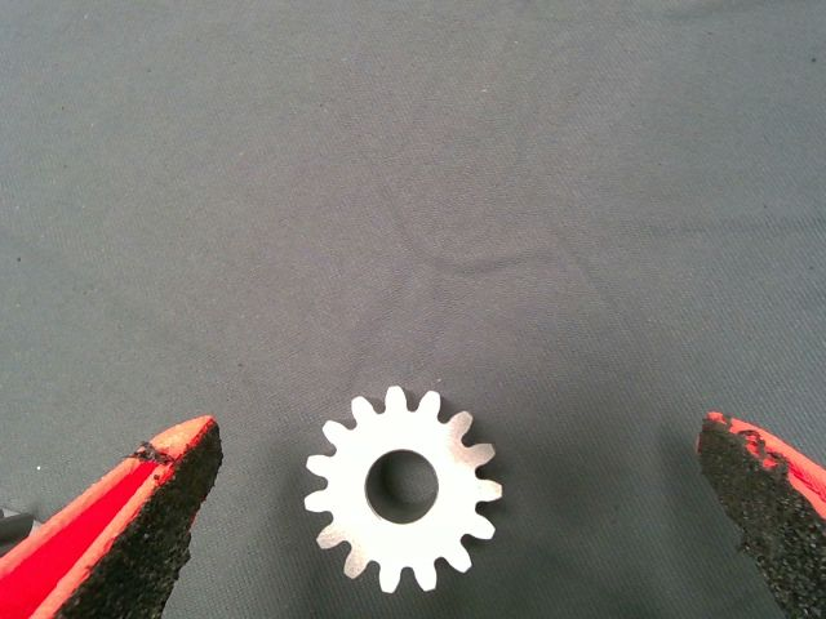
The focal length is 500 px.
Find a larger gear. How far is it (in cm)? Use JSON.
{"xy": [414, 544], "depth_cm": 10.3}
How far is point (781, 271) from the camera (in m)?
0.134
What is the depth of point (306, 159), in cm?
14.9
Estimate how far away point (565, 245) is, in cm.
14.0
